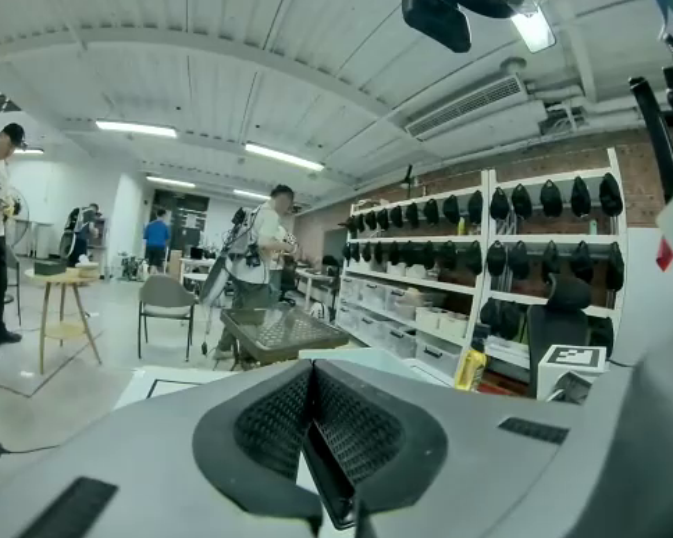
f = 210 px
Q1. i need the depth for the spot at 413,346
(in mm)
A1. 2063 mm, roughly.

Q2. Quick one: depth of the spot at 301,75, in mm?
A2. Somewhere near 1535 mm.

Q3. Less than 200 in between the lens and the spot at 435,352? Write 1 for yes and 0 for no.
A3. 1

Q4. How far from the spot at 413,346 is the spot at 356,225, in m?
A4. The distance is about 1.875 m.

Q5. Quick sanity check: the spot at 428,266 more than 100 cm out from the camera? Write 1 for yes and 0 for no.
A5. 1

